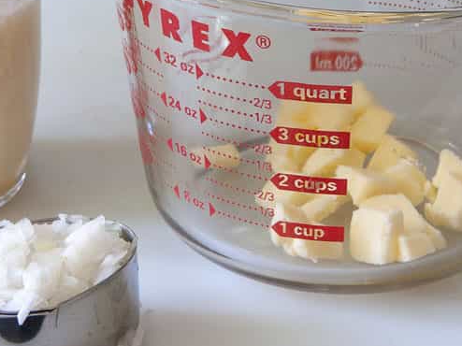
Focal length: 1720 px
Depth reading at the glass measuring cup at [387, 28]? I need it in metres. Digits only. 0.532
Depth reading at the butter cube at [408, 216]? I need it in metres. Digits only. 0.565
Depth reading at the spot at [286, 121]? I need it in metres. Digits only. 0.559
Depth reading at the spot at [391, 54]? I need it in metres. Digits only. 0.546
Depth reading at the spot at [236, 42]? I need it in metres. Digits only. 0.552
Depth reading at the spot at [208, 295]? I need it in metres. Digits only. 0.569
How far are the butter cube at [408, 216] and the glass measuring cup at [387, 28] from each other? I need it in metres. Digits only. 0.071
